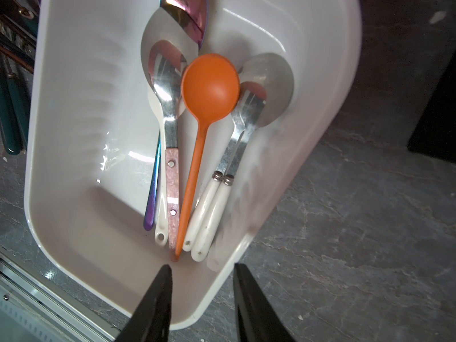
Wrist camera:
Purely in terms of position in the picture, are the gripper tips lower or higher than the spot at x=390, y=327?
higher

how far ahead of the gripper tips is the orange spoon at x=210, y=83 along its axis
8.2 centimeters

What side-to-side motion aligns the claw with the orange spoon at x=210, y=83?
right 0.4 centimeters

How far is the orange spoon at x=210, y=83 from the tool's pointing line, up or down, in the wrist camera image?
up 7.7 centimeters

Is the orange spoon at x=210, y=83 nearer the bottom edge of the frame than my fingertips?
no

